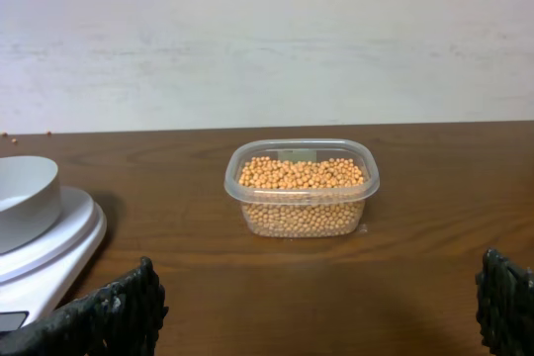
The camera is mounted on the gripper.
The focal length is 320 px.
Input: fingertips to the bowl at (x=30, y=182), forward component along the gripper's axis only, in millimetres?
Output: 225 mm ahead.
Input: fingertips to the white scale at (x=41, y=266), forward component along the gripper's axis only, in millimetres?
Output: 151 mm ahead.
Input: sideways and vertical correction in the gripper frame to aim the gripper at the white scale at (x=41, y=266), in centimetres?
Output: It's 24.4 cm to the left and 12.0 cm down in the gripper's frame.
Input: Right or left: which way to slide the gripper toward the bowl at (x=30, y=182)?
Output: Easy: left.
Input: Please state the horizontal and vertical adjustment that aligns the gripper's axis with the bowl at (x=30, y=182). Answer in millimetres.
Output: In gripper coordinates, pointing the fingers straight at the bowl at (x=30, y=182) calls for a shift of 297 mm to the left and 72 mm down.
